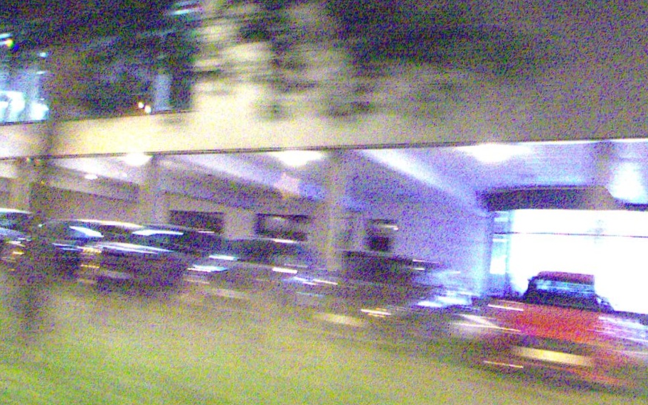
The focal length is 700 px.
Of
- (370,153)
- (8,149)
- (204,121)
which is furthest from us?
(8,149)

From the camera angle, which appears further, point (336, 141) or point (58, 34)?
point (336, 141)

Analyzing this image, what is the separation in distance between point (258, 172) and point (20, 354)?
60.2 ft

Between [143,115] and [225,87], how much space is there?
1148cm

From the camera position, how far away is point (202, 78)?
837 cm

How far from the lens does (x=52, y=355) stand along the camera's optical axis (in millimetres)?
5446

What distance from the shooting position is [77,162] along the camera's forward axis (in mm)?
24568

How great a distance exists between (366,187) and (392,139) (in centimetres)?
1066

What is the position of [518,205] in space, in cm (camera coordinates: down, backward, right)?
(9, -2292, 644)

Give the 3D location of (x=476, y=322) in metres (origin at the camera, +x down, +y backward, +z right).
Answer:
(2.80, -16.57, 3.71)

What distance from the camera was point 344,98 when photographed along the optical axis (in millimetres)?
7042

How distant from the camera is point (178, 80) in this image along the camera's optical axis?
8306mm

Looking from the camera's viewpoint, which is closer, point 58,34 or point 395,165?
point 58,34

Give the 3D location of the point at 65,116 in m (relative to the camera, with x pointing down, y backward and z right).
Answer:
(-0.62, -5.60, -1.95)

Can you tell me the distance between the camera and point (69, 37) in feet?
18.5

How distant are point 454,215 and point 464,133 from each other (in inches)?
590

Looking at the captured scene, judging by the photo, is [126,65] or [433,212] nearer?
[126,65]

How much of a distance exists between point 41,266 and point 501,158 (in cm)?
1419

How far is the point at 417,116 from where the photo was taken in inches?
289

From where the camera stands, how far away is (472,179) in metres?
21.6

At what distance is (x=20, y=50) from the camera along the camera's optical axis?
7269mm

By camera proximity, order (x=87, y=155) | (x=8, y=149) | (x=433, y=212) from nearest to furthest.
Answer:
(x=87, y=155)
(x=8, y=149)
(x=433, y=212)

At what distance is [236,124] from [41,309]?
12.3 m
